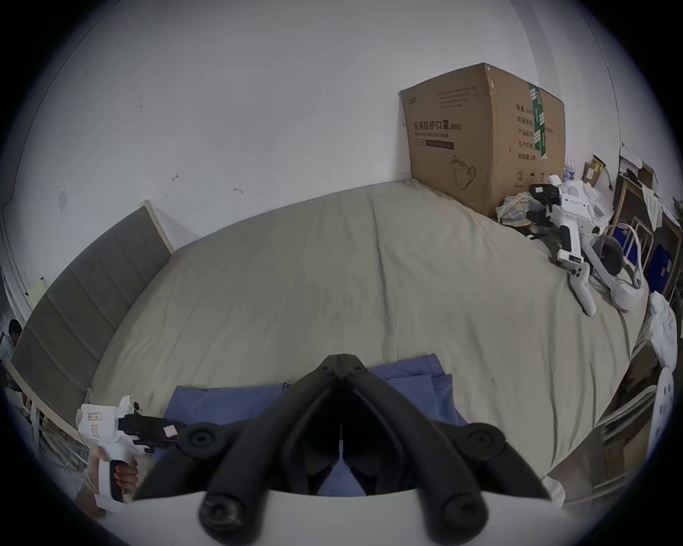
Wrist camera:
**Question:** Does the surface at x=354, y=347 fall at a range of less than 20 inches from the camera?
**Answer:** yes

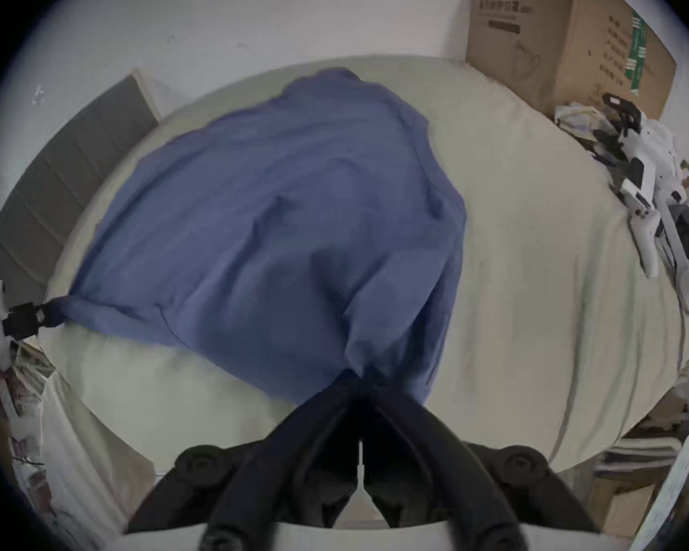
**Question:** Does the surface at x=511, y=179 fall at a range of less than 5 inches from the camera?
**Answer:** no

